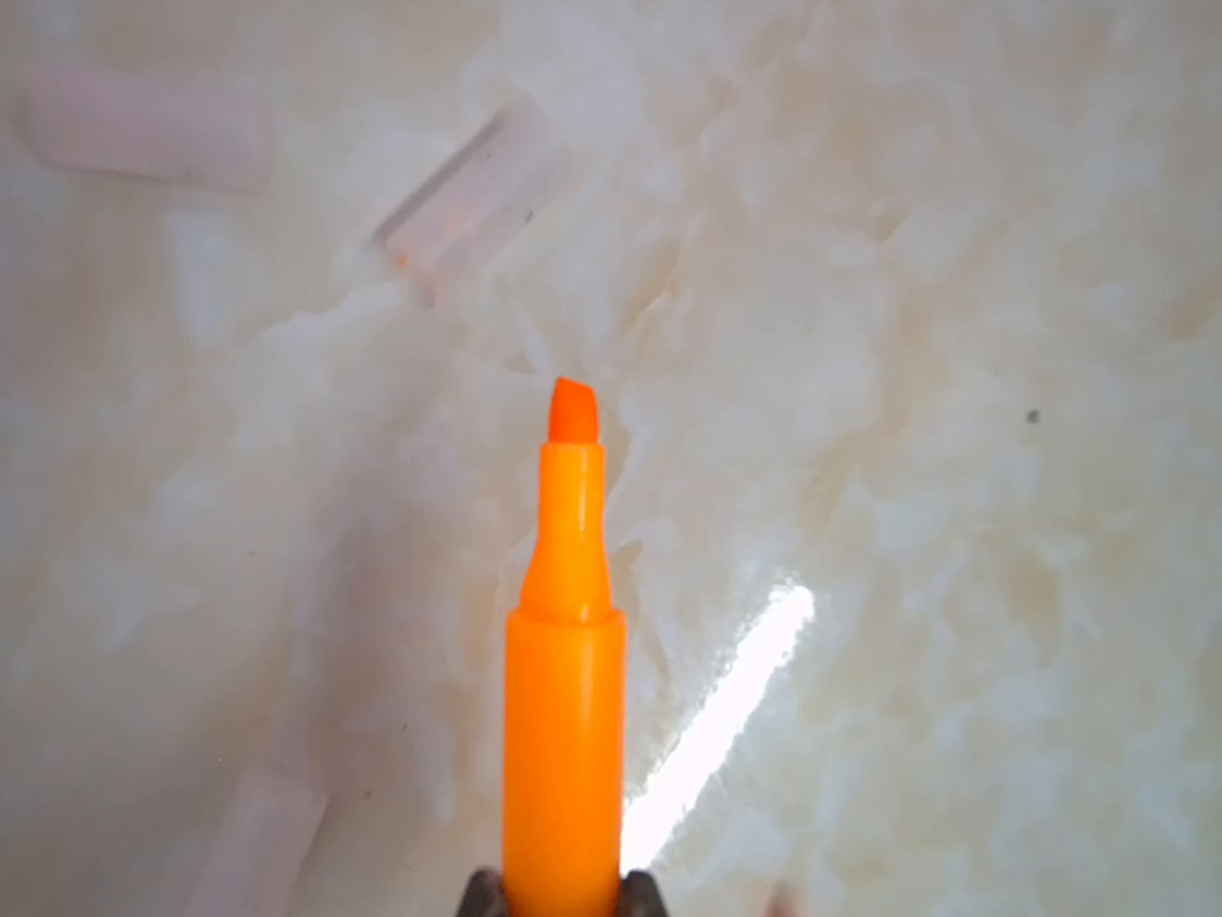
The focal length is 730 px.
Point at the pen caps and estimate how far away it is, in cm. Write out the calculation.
Location: (151, 131)
Edge pixels: (137, 178), (152, 75)
Span in the image = √((152 - 137)² + (178 - 75)²) = 104 px
Physical span ≈ 1.9 cm
Depth = focal length × physical span / span in the image = 730 × 1.9 / 104 = 13.3 cm
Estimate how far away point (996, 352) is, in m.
0.169
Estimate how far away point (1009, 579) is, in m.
0.167
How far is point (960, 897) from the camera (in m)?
0.160
